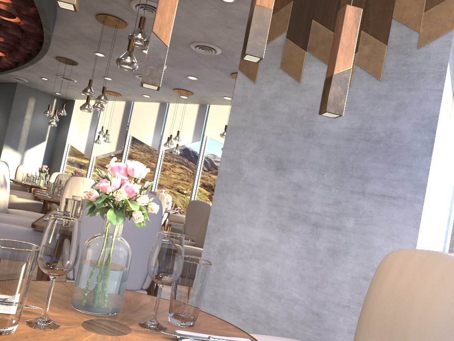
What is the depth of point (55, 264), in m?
0.951
